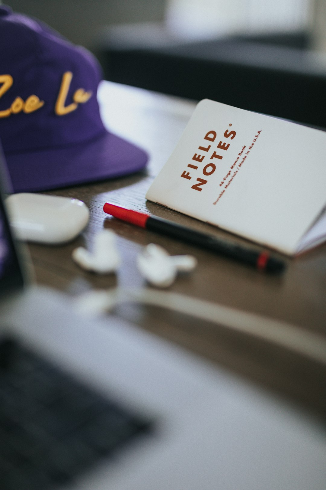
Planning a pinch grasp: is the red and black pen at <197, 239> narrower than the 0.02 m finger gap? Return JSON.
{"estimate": true}
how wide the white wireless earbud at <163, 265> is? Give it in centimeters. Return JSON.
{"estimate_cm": 2.5}
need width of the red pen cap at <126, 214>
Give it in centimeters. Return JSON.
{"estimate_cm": 0.9}
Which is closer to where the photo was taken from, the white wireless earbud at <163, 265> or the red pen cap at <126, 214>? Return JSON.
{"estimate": "white wireless earbud"}
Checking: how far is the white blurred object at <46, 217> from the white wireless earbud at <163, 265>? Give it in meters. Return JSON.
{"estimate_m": 0.094}
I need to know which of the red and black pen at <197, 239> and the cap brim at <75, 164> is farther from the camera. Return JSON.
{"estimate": "cap brim"}
